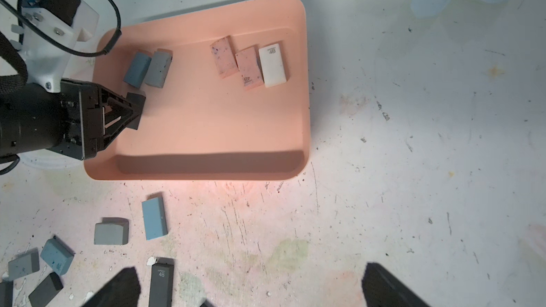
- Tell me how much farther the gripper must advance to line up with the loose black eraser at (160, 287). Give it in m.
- 0.109 m.
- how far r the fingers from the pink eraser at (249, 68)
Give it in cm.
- 23.7 cm.
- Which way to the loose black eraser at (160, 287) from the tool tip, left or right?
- Left.
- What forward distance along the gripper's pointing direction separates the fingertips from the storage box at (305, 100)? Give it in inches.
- 7.5 in.
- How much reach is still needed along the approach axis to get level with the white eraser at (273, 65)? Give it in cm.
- 22.7 cm.
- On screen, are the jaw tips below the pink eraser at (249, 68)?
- Yes.
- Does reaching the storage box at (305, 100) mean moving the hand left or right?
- Right.
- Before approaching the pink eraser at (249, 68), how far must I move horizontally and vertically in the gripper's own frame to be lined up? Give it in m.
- Right by 0.004 m; up by 0.033 m.
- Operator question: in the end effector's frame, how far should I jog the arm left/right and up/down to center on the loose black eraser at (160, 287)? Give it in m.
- Left by 0.099 m; down by 0.176 m.
